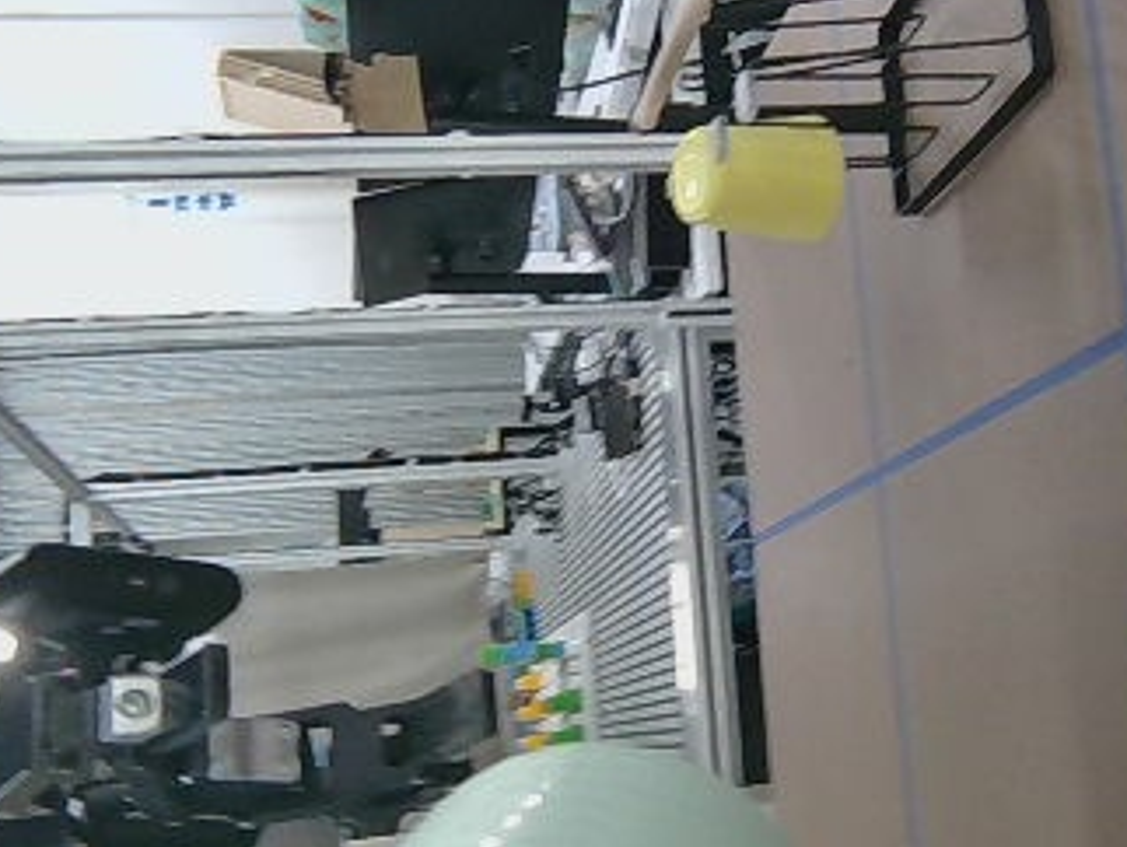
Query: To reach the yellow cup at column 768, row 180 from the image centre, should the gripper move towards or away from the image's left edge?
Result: away from
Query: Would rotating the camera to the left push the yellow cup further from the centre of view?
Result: yes
